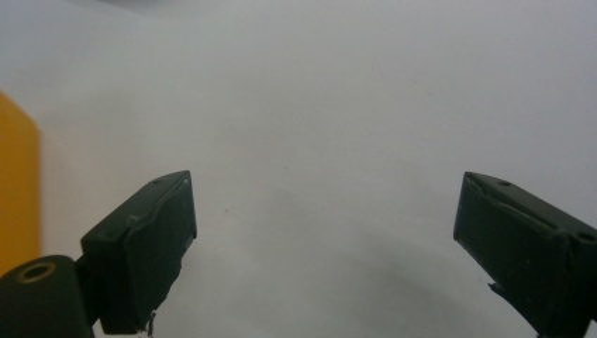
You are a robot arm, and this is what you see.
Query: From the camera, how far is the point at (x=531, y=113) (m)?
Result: around 0.163m
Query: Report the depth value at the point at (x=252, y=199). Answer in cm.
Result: around 13.5cm
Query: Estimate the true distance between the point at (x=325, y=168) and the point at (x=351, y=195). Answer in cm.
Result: around 1.7cm
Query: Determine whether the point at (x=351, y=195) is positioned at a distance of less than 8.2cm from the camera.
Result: no
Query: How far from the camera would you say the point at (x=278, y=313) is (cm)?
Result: around 11.4cm
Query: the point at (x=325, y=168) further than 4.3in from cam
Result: yes
